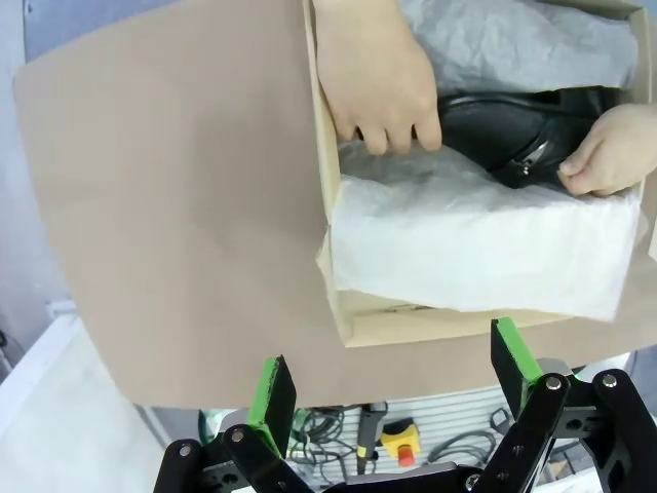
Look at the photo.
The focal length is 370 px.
Depth to point (205, 285), please.
1. 1039 mm
2. 218 mm
3. 2268 mm
4. 476 mm
Answer: 4
For this image, determine the depth of point (77, 440).
1. 4992 mm
2. 9954 mm
3. 2504 mm
4. 1256 mm
Answer: 4
Can you tell how far point (627, 332) is from the camera?
1. 524 mm
2. 1024 mm
Answer: 1
Measure point (315, 423) to point (205, 285), straight line.
1. 433 mm
2. 760 mm
Answer: 1
What's the z-distance of point (315, 423) from the camera?
1. 1179 mm
2. 736 mm
Answer: 2
Check the photo: how much farther is point (12, 194) than point (425, 313)?
1. 434 mm
2. 861 mm
Answer: 2
I want to know how far point (219, 210) is from the camera.
1. 429 mm
2. 633 mm
Answer: 1
